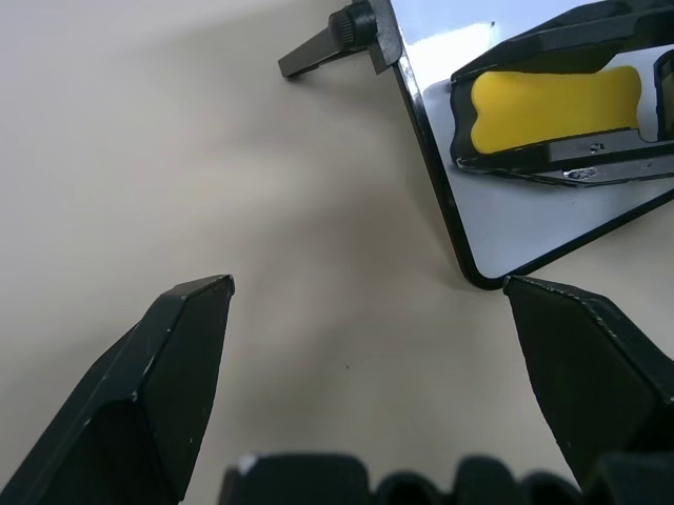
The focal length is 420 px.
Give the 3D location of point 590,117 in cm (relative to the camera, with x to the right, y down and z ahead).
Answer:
(8.4, -4.5, 13.4)

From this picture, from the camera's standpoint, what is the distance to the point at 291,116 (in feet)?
0.47

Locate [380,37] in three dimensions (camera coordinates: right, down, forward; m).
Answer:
(0.011, -0.054, 0.101)

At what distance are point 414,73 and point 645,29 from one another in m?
0.07

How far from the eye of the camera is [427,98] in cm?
13.6

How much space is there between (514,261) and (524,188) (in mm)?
26

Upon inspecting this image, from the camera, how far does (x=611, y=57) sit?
12.7 cm

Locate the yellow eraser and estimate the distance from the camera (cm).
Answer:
[553, 103], 13.2 cm

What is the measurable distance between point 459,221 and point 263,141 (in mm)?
72

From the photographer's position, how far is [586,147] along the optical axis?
5.03 inches

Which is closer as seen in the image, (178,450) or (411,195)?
(178,450)

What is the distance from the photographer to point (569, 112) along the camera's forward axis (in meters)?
0.13

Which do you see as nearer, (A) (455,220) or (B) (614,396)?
(B) (614,396)

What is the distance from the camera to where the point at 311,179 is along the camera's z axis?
0.14 metres

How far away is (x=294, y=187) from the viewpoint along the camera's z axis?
143 mm

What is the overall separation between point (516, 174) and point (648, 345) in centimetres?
8.0

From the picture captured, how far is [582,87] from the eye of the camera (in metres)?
0.13

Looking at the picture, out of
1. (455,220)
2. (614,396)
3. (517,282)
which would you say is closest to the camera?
(614,396)
